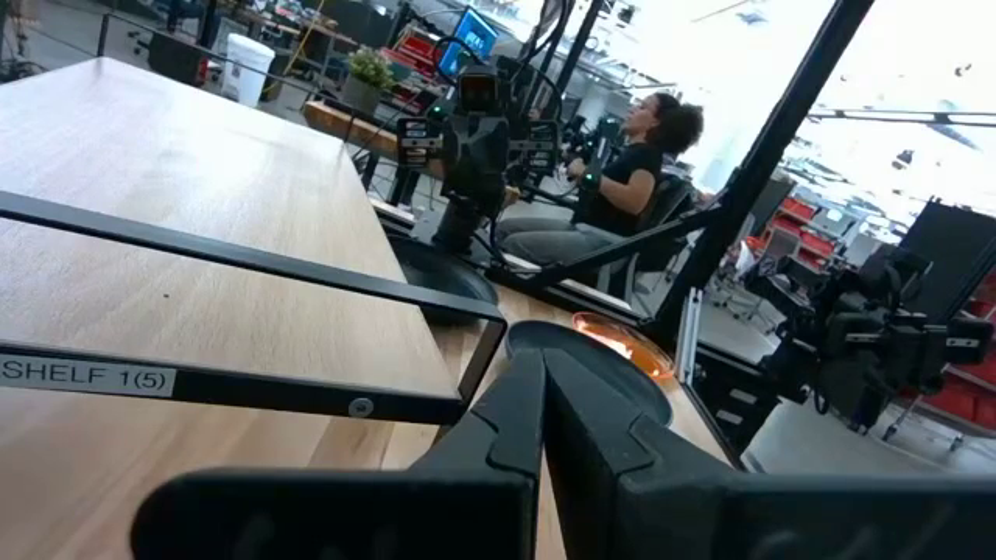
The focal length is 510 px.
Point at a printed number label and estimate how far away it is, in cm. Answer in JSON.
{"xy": [28, 372], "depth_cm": 12.0}
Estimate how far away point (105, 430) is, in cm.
27.9
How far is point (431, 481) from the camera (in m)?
0.035
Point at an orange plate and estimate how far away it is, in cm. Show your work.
Pixel: (634, 341)
Endpoints: (579, 313), (673, 374)
Size in pixels = sqrt((673 - 579)**2 + (374 - 313)**2) = 112 px
Physical size ~ 17.1 cm
Depth = focal length * physical size / size in pixels = 510 * 17.1 / 112 = 77.9 cm
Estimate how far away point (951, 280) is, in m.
3.474
